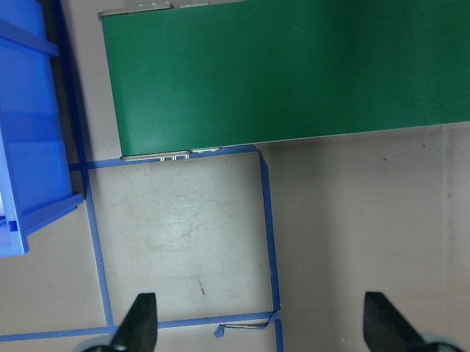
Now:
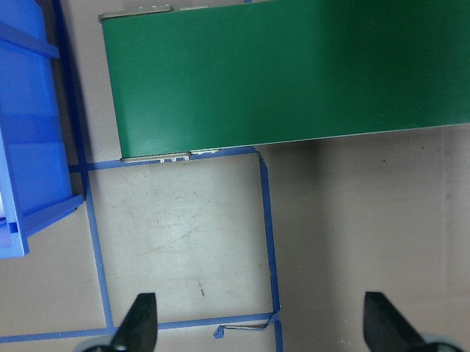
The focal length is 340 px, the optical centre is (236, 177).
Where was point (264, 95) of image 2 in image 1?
[264, 93]
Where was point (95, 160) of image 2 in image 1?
[95, 159]
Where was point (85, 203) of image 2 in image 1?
[85, 202]
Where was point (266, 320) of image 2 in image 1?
[267, 318]
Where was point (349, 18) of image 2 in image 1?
[350, 16]
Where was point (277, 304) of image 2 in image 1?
[277, 303]
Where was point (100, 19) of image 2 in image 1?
[100, 17]
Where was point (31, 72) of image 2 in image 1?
[30, 71]
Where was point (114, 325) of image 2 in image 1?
[115, 324]
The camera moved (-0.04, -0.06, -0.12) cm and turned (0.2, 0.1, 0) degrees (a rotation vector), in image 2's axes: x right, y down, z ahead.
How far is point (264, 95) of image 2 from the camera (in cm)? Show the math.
Match in image 1: (264, 93)
Lens distortion: small
With the camera's turn undone = (264, 93) rotated by (-0.2, -0.1, 0) degrees = (263, 94)
Disparity in x = 263 − 264 = -1 px, too small to triangulate
Estimated depth ≈ 37.4 cm
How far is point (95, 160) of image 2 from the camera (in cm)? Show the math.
Match in image 1: (95, 159)
Lens distortion: small
With the camera's turn undone = (95, 159) rotated by (-0.2, -0.1, 0) degrees = (94, 160)
Disparity in x = 94 − 95 = -1 px, too small to triangulate
Estimated depth ≈ 45.4 cm
